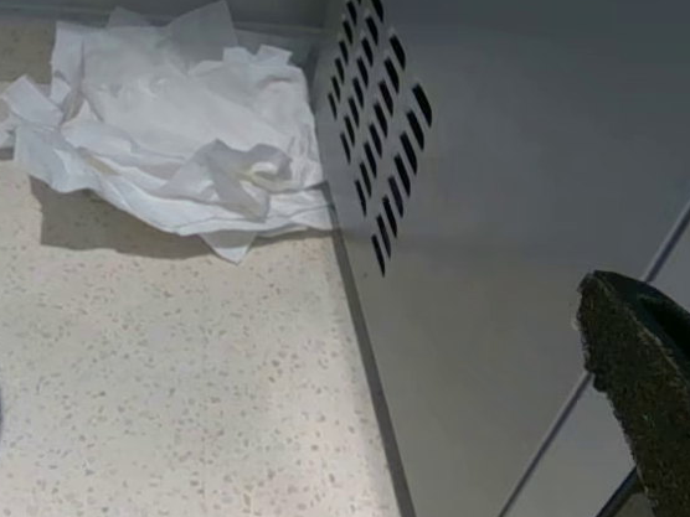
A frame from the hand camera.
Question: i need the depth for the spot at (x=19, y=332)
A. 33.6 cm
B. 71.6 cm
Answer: A

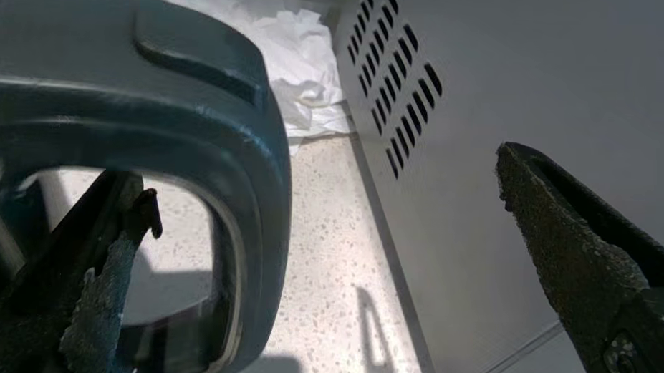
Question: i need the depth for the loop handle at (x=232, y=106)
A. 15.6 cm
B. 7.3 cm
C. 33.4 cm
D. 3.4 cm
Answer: B

